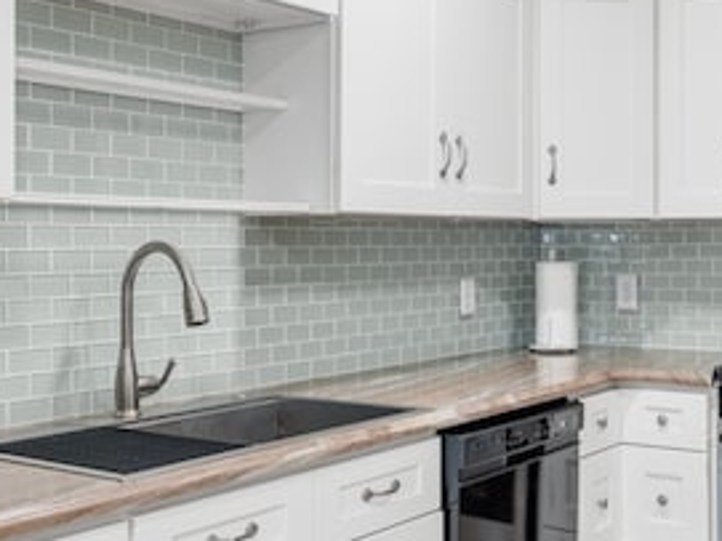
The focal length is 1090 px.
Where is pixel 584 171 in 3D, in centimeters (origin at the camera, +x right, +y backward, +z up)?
(71, -339, 31)

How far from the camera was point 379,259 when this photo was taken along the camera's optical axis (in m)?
3.25

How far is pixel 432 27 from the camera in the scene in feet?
9.69

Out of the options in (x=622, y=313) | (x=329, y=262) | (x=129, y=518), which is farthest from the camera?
(x=622, y=313)

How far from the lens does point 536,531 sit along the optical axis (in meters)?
2.73

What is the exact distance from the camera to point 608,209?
3.40 metres

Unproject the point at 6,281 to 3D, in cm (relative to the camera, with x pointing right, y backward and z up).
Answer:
(-71, -229, -2)

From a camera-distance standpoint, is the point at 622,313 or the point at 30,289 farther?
the point at 622,313

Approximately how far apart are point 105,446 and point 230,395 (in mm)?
589

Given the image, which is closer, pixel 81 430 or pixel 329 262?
pixel 81 430

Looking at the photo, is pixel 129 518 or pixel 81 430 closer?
pixel 129 518

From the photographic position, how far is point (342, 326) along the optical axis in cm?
311

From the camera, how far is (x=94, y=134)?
2.46 m

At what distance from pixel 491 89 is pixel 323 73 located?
2.28 ft

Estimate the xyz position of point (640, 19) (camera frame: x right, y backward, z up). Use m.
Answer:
(0.90, -3.39, 0.80)

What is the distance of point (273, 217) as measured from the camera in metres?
2.87

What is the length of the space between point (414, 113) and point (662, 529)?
1.41 metres

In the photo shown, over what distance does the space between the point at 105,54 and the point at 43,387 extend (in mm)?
735

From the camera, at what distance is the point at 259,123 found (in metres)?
2.79

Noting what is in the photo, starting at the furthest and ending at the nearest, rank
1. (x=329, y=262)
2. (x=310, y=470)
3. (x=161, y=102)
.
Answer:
(x=329, y=262) → (x=161, y=102) → (x=310, y=470)

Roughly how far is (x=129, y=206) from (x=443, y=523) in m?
0.97

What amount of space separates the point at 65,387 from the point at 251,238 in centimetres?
65

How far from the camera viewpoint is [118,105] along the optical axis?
8.20ft
